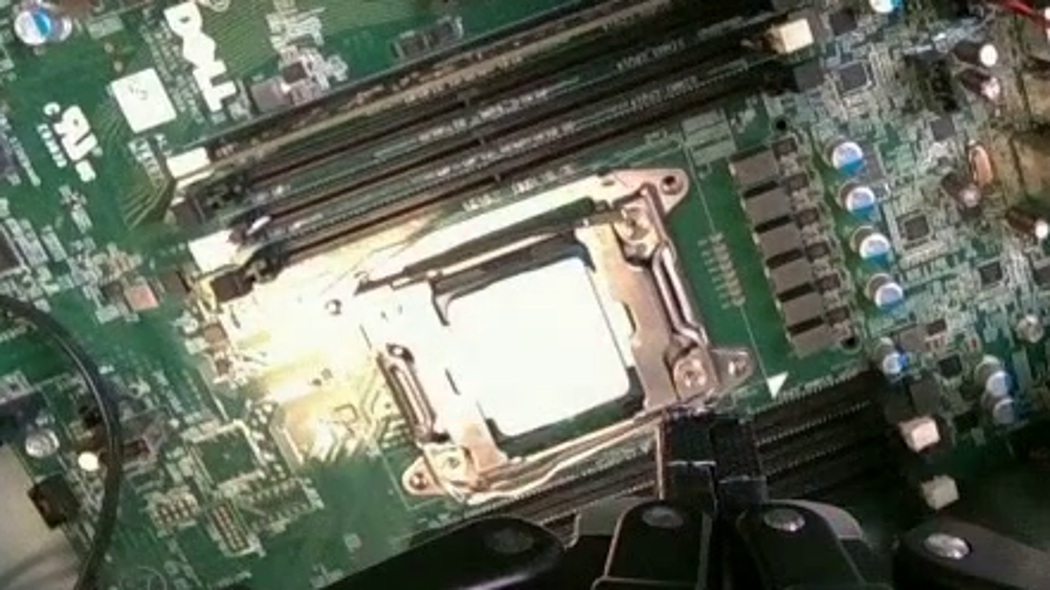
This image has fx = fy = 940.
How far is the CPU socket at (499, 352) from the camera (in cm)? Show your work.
True span ≈ 8.2 cm
Opposite edges: (391, 389), (687, 290)
Span in pixels = √((687 - 391)² + (389 - 290)²) = 312 px
Distance = focal length × true span / span in pixels = 940 × 8.2 / 312 = 24.7 cm
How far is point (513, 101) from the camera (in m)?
0.23
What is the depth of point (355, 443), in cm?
25.6
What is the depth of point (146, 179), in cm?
23.3
